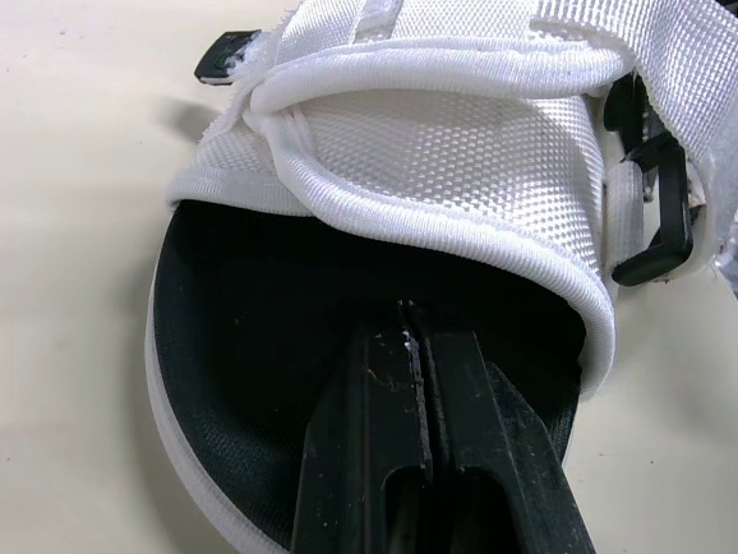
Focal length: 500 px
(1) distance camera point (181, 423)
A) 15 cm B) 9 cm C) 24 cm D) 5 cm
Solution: B
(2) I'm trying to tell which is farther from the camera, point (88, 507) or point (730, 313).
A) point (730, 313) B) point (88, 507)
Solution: A
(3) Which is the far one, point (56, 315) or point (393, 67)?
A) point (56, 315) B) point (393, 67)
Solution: A
